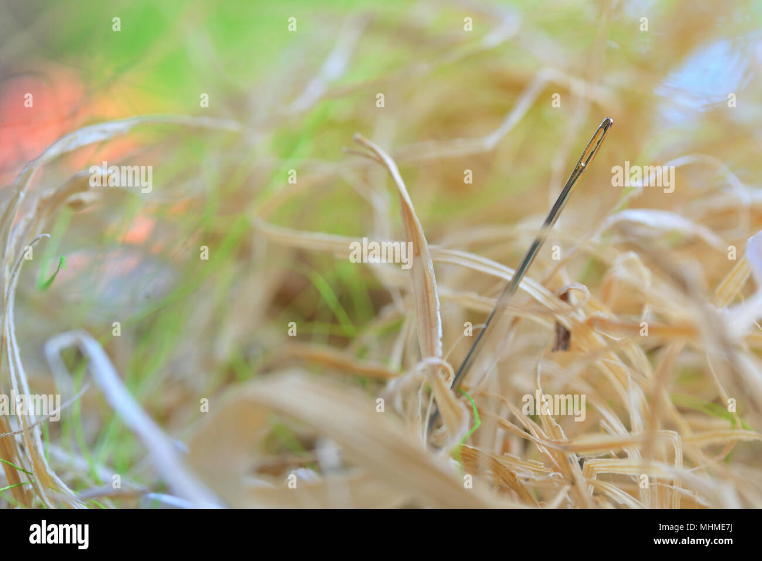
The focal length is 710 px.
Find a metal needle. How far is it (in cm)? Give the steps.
Location: (529, 256)
Edge pixels: (428, 430), (609, 119)
Size in the image = √((609 - 428)² + (430 - 119)²) = 360 px
Physical size ≈ 3.8 cm
Depth = focal length × physical size / size in the image = 710 × 3.8 / 360 = 7.5 cm
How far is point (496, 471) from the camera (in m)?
0.080
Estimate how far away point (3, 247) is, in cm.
8.6
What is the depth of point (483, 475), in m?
0.081
